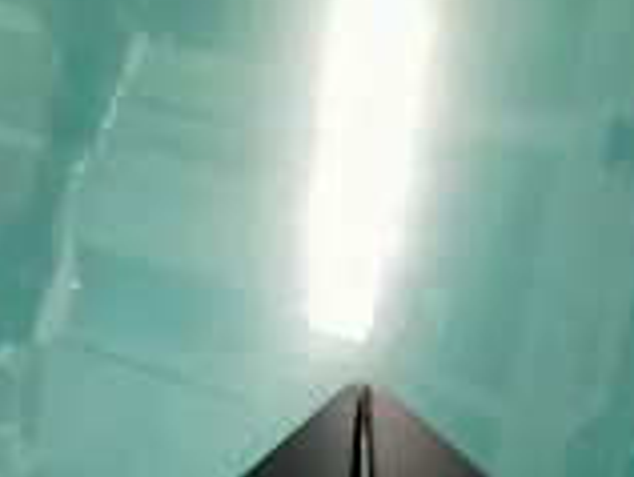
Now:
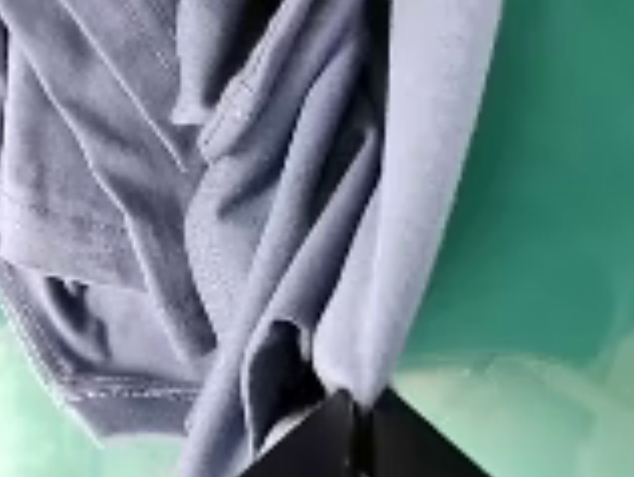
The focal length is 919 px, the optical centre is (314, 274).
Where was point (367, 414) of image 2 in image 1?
on the gripper
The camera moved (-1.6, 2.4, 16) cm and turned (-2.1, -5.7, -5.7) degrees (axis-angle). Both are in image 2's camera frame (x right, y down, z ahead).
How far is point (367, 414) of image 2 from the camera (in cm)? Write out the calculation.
Same point in image 1: it moves with the camera, so can't triangulate
Estimated depth: about 15.1 cm
